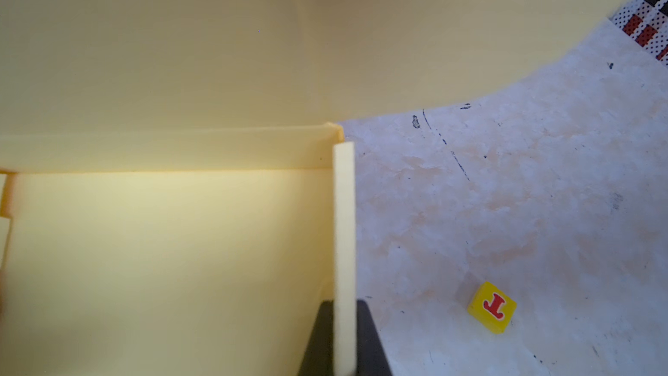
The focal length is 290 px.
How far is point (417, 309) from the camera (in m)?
0.28
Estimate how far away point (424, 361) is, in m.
0.26
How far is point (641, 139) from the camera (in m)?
0.36
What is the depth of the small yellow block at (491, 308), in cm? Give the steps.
Physical size ≈ 3.2 cm
Endpoints: (481, 323), (503, 293)
Apparent size = √((503 − 481)² + (323 − 293)²) = 37 px
Distance = focal length × physical size / apparent size = 290 × 3.2 / 37 = 25.1 cm
